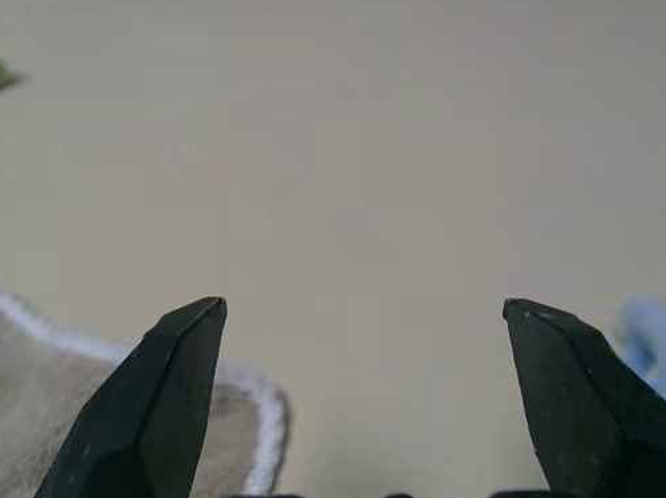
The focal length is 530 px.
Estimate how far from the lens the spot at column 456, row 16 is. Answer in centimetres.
56.0

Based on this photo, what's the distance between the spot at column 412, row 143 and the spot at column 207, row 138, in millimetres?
150

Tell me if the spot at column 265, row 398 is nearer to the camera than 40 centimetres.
yes

